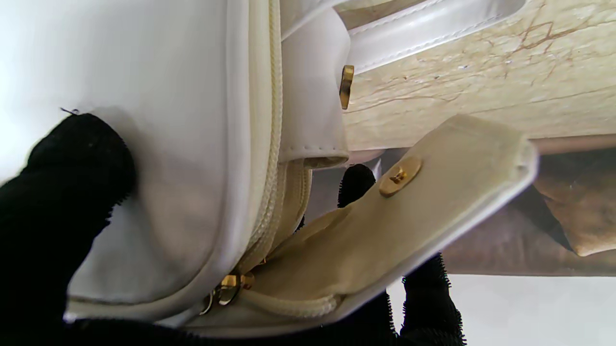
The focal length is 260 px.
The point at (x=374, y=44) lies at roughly 15.7 centimetres from the camera.
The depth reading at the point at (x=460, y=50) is 17.8 centimetres.
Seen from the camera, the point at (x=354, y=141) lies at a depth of 41.8 centimetres.
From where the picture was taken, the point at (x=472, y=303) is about 39.8 centimetres away.
